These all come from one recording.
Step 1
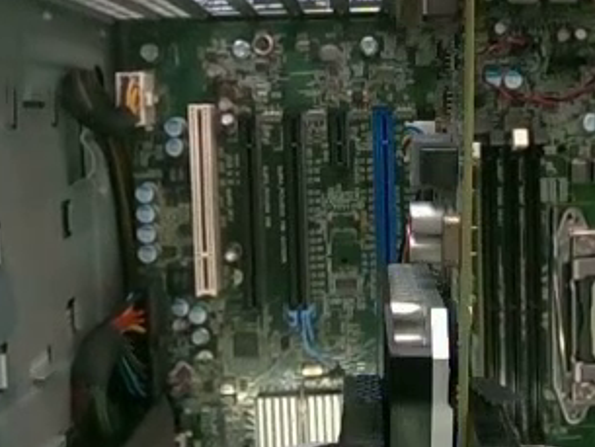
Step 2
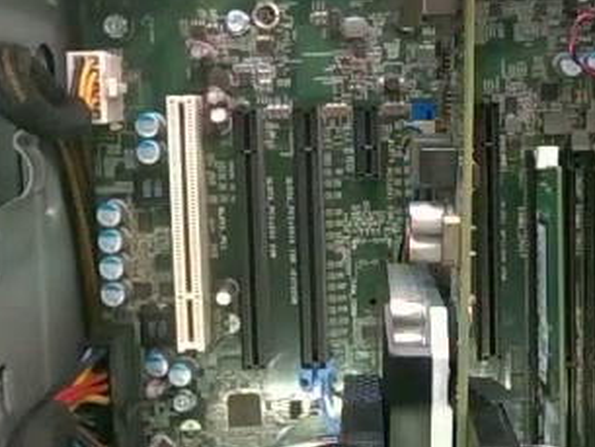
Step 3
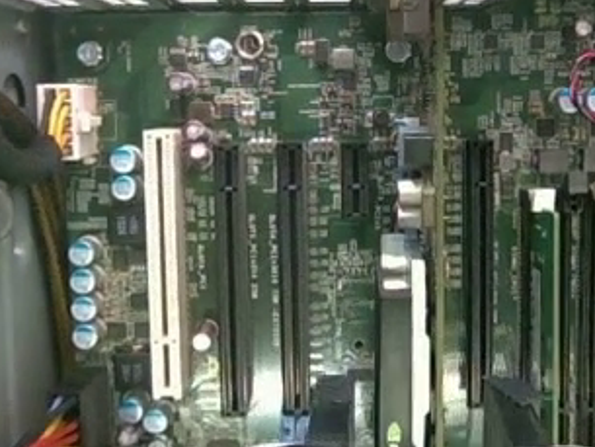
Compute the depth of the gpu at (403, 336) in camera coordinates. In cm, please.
approximately 18.6 cm
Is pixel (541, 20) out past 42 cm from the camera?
no
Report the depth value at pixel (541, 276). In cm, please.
approximately 24.3 cm
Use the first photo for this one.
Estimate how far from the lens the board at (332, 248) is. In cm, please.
approximately 36.1 cm
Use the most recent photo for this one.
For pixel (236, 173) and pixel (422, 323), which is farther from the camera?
pixel (236, 173)
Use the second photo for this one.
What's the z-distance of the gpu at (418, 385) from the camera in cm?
approximately 12.9 cm
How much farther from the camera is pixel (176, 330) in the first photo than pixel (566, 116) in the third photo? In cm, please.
11.8 cm
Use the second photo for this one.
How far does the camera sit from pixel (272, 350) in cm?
approximately 27.7 cm
